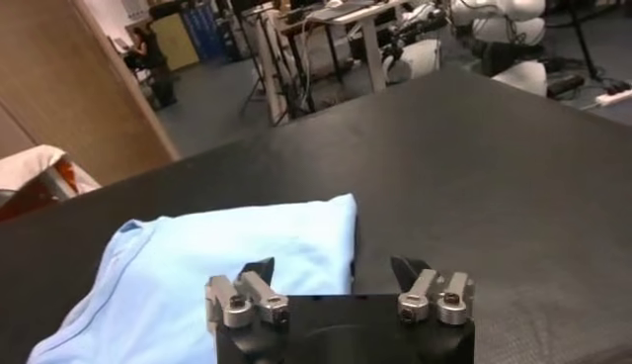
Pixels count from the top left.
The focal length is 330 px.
1. Tell me the distance between the camera and the surface at 24,211.
A: 7.5 feet B: 3.5 feet
B: 3.5 feet
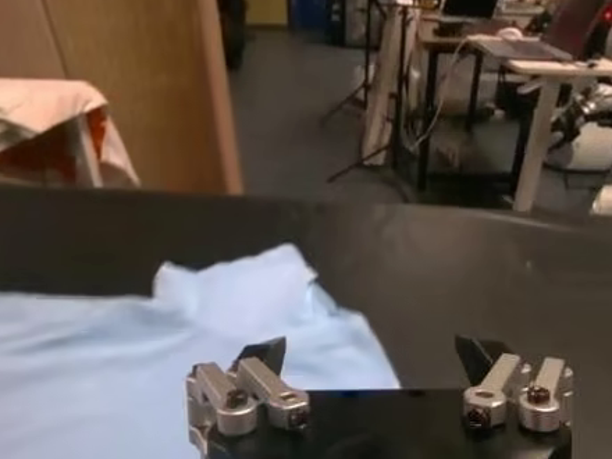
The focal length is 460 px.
2. Tell me the distance between the camera and the blue fabric at 111,365.
A: 1.3 feet B: 2.7 feet
A: 1.3 feet
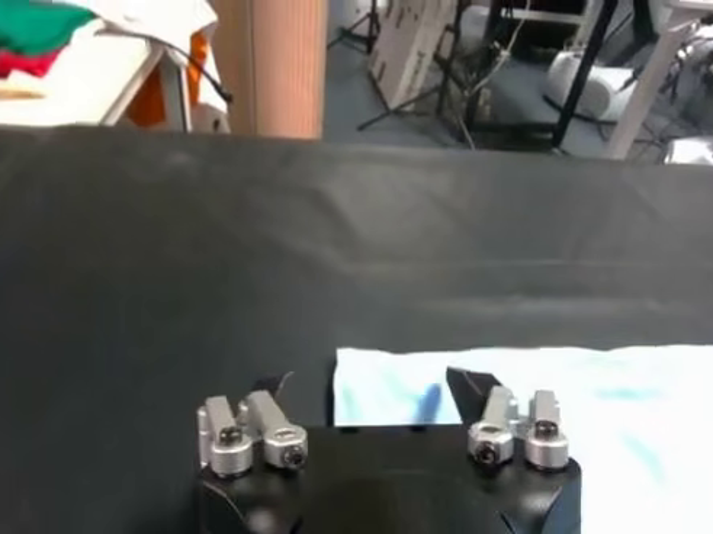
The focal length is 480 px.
3. Tell me the distance between the camera and the surface at 485,286.
A: 1.0 feet B: 0.6 feet C: 0.4 feet
A: 1.0 feet
